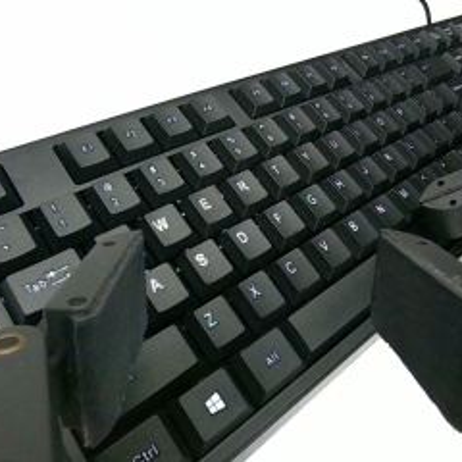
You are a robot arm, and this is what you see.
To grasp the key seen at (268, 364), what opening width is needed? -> roughly 2.0 cm
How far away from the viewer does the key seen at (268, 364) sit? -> 13.5 cm.
